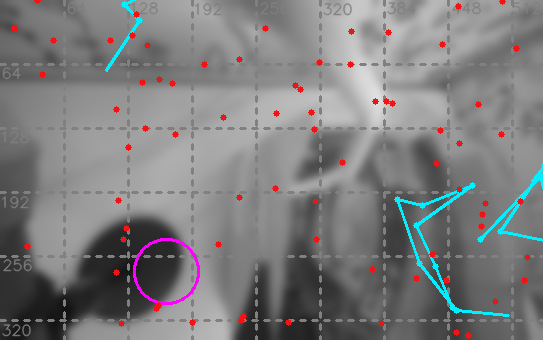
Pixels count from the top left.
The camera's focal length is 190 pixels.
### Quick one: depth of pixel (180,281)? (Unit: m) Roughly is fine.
The depth is 0.27 m.

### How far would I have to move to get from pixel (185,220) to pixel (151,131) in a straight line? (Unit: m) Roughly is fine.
I get 0.14 m.

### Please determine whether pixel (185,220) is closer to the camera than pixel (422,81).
yes

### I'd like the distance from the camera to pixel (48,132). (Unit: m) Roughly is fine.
0.26 m from the camera.

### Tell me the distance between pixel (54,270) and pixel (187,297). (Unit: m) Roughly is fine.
My estimate is 0.16 m.

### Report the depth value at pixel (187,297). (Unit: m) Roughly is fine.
Roughly 0.27 m.

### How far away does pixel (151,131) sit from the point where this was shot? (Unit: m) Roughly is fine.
It's about 0.31 m away.

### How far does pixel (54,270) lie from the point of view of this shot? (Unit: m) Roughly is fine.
Roughly 0.23 m.

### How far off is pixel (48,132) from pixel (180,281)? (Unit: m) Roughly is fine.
Approximately 0.26 m.

